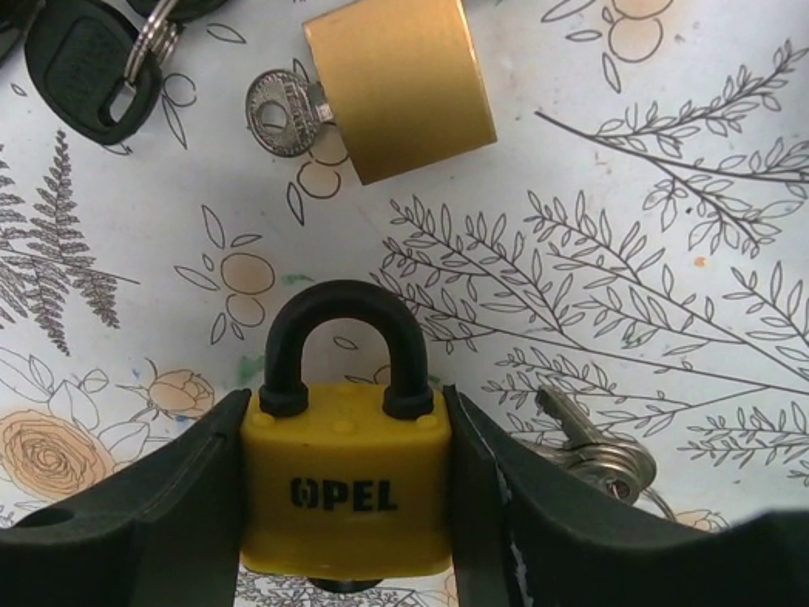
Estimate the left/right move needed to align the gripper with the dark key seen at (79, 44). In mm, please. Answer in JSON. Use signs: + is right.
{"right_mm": -45}
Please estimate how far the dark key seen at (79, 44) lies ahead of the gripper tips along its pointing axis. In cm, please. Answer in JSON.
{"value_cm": 2.1}
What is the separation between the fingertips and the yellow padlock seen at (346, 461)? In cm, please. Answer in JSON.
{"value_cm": 3.0}
